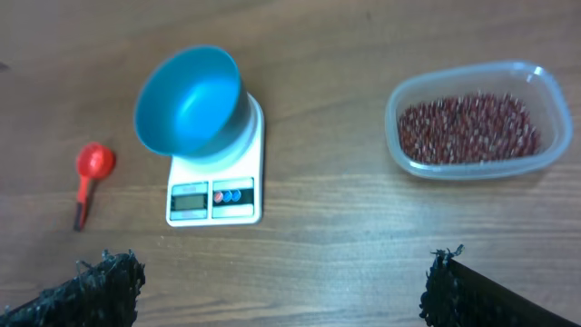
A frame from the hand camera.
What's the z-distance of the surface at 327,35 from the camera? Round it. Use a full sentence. The surface at 327,35 appears at a camera distance of 49 cm.
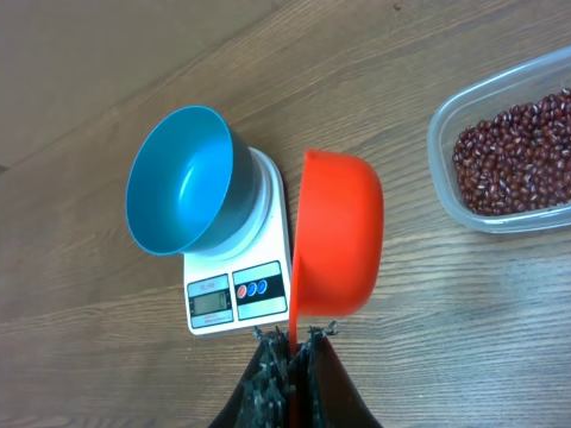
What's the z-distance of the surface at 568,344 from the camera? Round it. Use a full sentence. The surface at 568,344 appears at a camera distance of 27 cm.
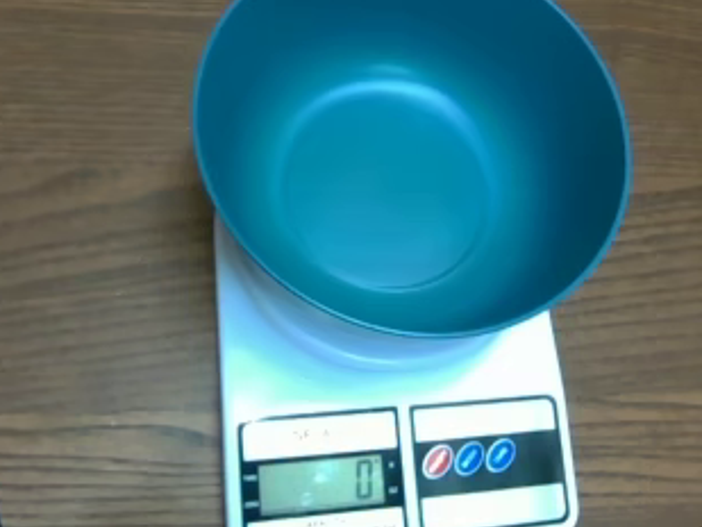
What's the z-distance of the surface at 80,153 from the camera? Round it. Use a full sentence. The surface at 80,153 appears at a camera distance of 36 cm.
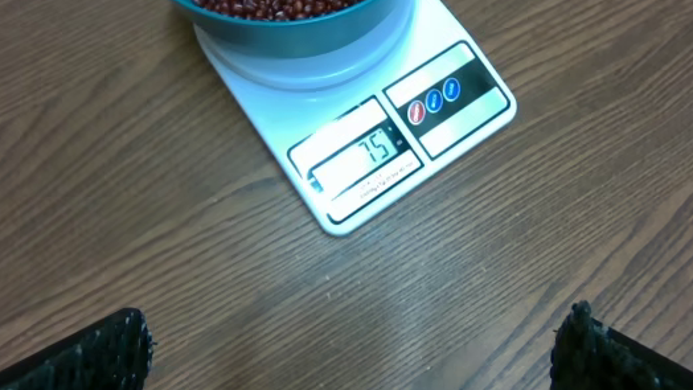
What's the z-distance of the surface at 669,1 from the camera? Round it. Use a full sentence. The surface at 669,1 appears at a camera distance of 31 cm.
